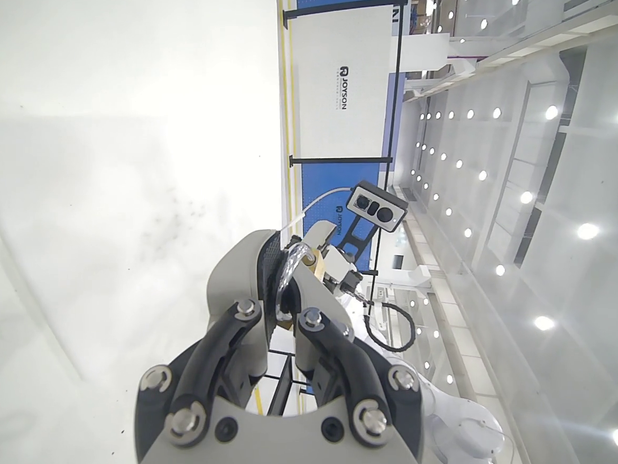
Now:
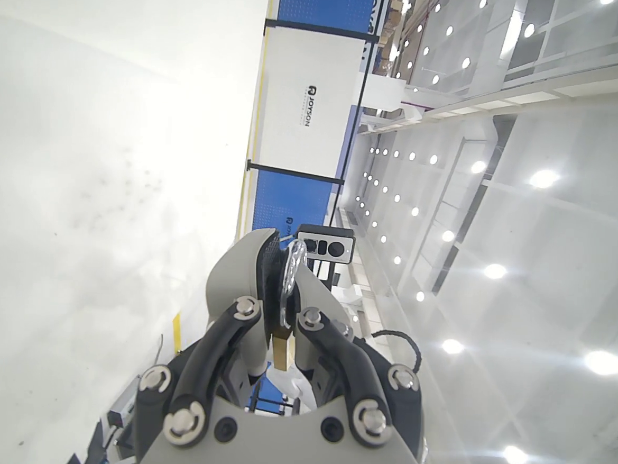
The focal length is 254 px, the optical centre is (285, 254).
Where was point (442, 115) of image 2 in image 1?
[498, 61]
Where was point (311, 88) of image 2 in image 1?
[342, 69]
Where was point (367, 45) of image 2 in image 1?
[396, 7]
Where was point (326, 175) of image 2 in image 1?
[372, 155]
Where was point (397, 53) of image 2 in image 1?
[434, 6]
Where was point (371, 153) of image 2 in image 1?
[422, 120]
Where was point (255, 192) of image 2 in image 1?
[300, 186]
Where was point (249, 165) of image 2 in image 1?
[291, 161]
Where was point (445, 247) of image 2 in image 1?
[525, 211]
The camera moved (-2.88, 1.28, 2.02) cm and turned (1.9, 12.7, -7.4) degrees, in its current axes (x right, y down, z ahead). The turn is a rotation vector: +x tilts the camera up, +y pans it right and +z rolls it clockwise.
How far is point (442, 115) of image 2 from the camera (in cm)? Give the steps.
Match in image 1: (498, 61)
Lens distortion: too large to triangulate
Depth by eye ~ 863.2 cm
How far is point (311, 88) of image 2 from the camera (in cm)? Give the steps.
Match in image 1: (342, 69)
Lens distortion: small
Corrected for the turn = (342, 69) rotated by (-1.9, -12.7, 7.4) degrees = (306, 92)
Shift in x = 306 - 311 = -5 px, too small to triangulate
Depth by eye ~ 257.6 cm
